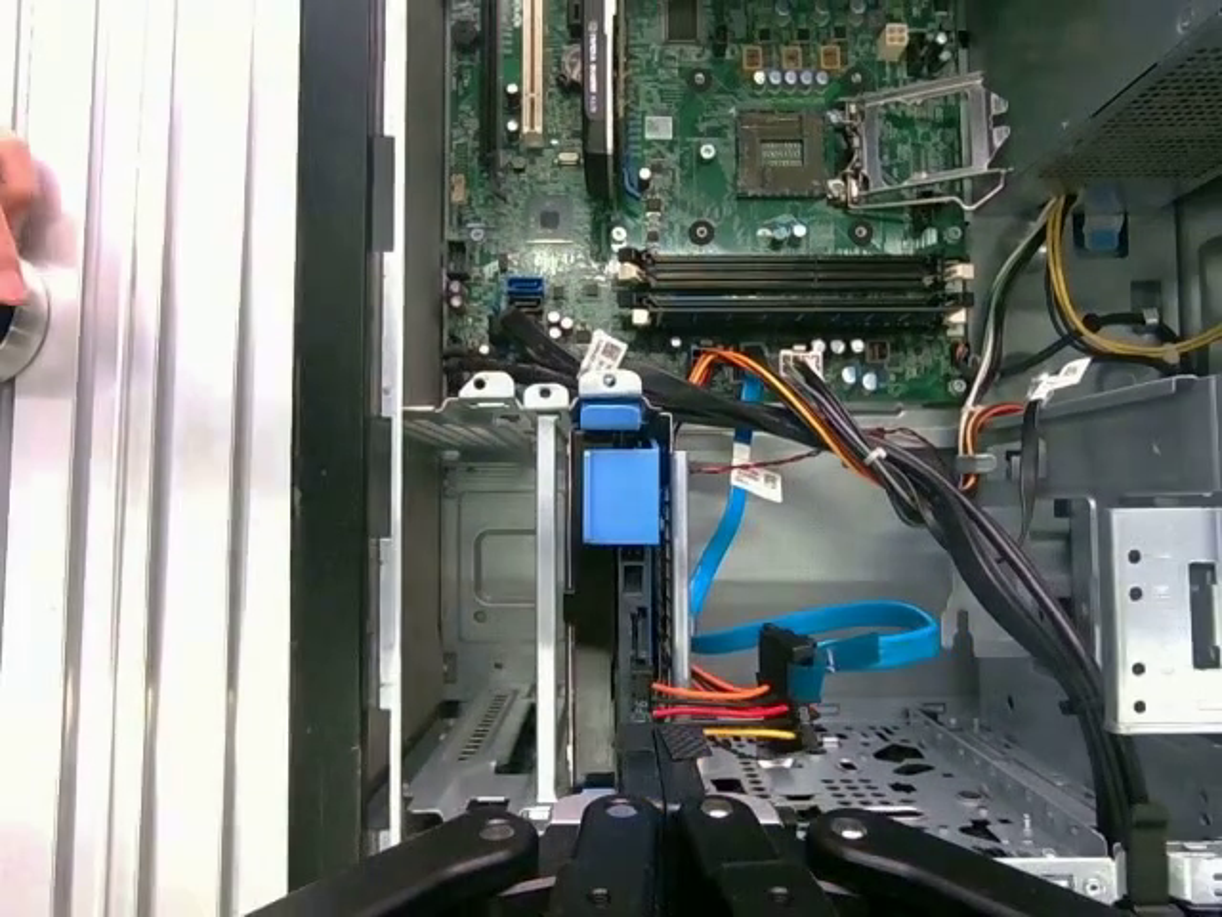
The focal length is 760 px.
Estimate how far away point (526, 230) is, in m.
0.354
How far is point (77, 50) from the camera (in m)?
0.382
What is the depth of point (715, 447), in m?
0.308
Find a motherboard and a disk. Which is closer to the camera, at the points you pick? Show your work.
Motherboard: at (764, 191), depth ~ 35.3 cm
Disk: at (621, 501), depth ~ 20.8 cm
Compare the depths: 20.8 < 35.3
Answer: disk
